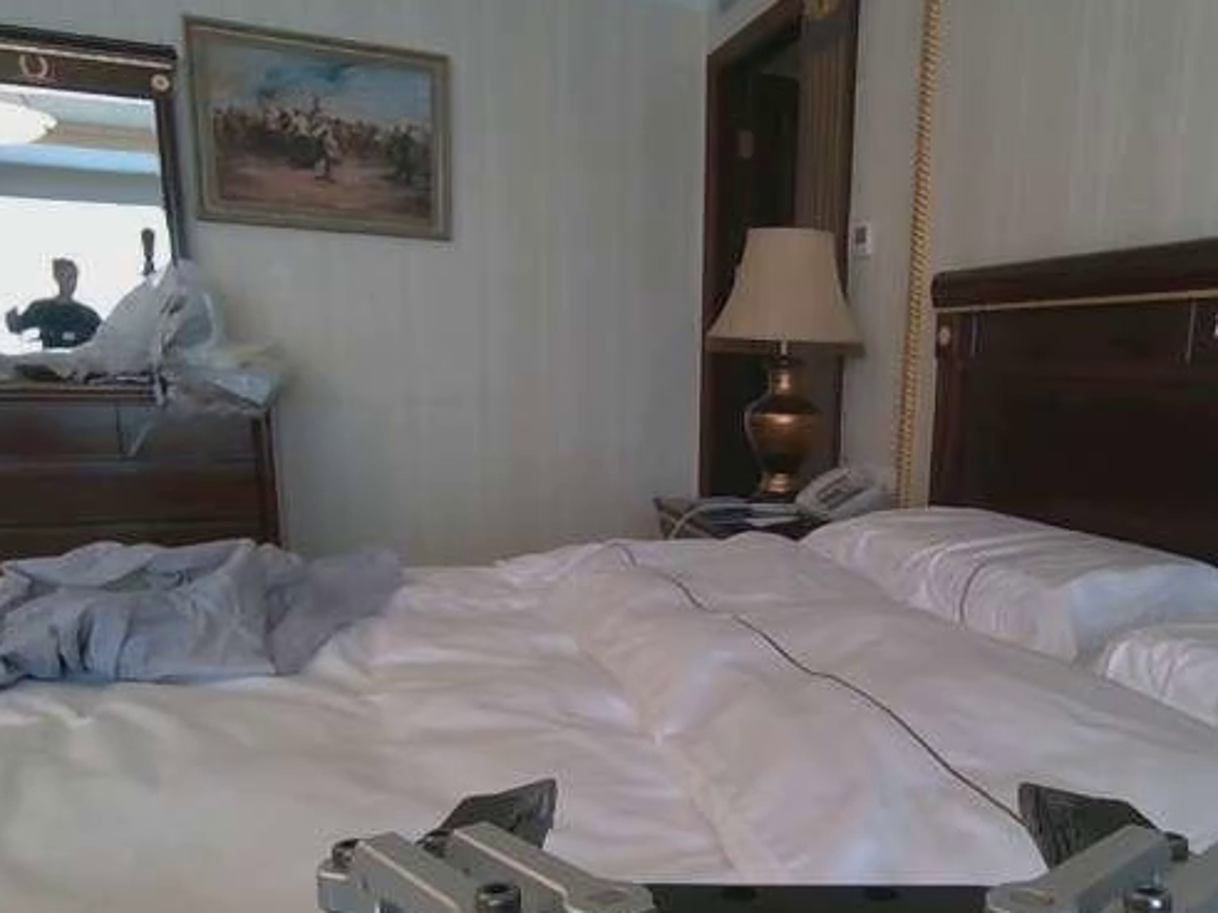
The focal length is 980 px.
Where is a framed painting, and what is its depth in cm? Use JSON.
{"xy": [318, 130], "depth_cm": 322.9}
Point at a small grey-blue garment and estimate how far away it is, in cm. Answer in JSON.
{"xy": [219, 609], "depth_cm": 119.4}
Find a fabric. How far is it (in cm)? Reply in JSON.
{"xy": [1045, 589], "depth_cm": 146.4}
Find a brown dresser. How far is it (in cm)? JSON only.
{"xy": [65, 470], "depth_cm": 276.1}
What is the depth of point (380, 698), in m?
1.075
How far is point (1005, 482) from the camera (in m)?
2.104
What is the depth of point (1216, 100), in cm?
159.8
